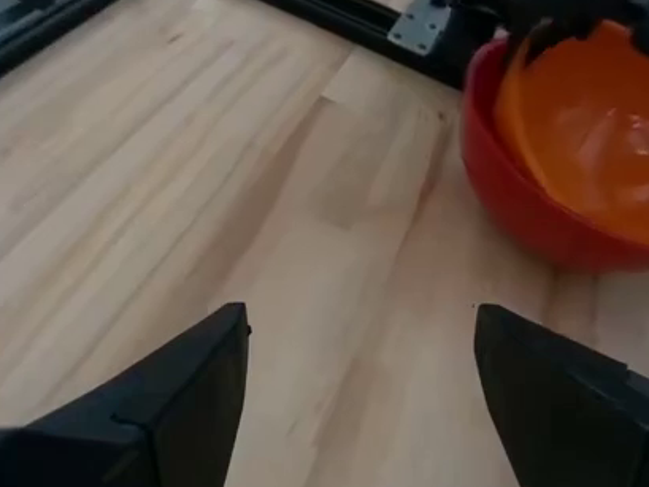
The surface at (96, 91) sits 48 centimeters from the camera.
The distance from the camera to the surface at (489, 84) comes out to 44 centimeters.
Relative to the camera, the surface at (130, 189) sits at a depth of 42 centimeters.
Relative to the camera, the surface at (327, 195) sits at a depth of 47 centimeters.
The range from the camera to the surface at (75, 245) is 38 centimeters.
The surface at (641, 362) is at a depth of 44 centimeters.
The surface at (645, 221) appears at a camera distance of 44 centimeters.
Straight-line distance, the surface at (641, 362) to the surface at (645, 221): 12 centimeters.
